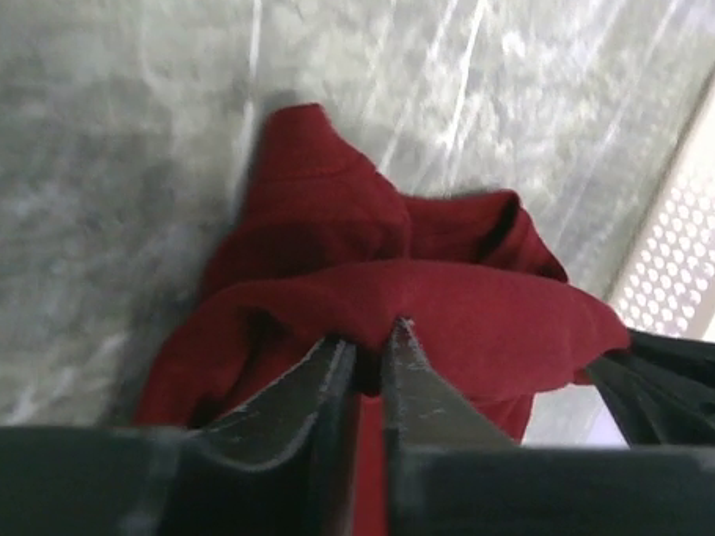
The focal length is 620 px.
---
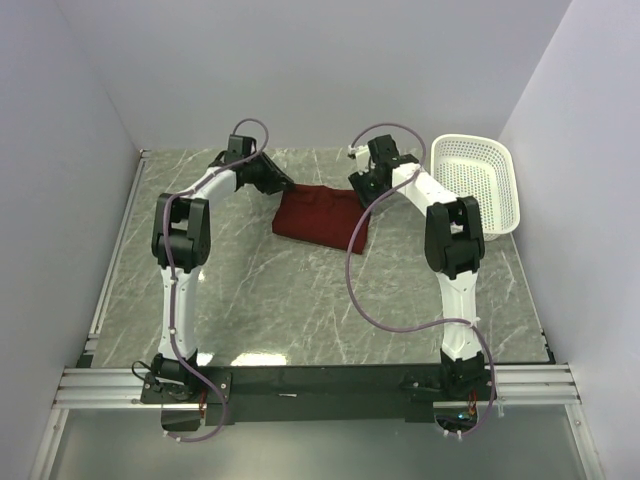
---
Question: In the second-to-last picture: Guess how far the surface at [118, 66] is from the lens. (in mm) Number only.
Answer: 128

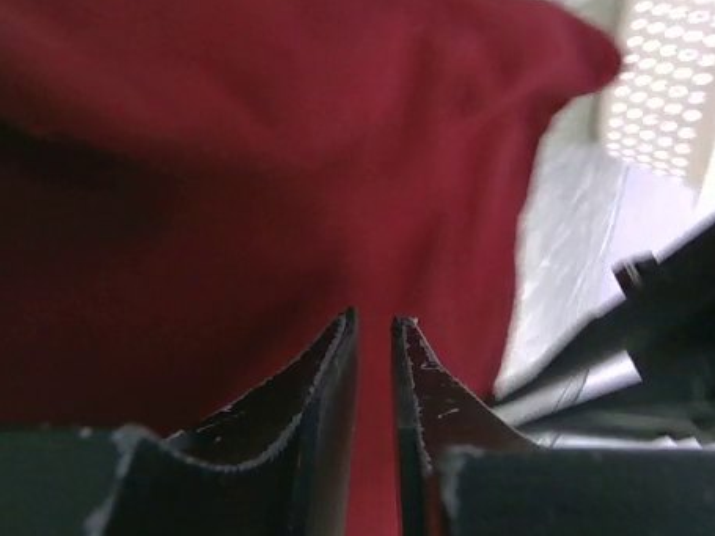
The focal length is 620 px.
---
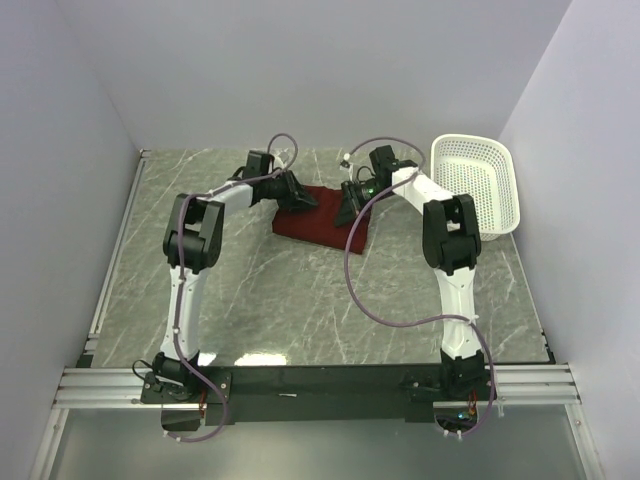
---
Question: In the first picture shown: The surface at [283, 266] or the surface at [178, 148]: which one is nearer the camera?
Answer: surface at [178, 148]

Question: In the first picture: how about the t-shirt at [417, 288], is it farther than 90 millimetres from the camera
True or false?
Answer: True.

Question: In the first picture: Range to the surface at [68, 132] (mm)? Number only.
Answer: 127

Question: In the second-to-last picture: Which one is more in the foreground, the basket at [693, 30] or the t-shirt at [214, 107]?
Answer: t-shirt

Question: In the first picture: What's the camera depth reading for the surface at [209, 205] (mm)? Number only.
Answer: 162

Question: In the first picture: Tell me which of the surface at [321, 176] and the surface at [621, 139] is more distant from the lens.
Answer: surface at [621, 139]

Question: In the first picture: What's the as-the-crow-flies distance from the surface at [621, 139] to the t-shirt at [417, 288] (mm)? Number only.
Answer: 281

